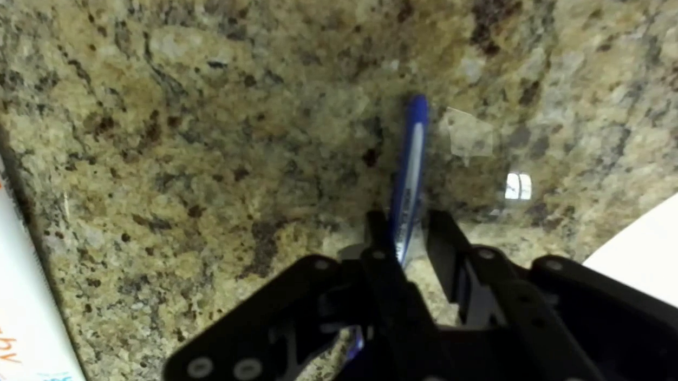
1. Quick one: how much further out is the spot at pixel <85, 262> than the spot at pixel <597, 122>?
4.0 centimeters.
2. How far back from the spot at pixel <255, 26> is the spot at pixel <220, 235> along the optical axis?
3.1 centimeters.
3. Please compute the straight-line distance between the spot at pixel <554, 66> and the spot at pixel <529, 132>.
2.5 centimeters.
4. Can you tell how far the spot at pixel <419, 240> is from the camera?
17.6 centimeters.
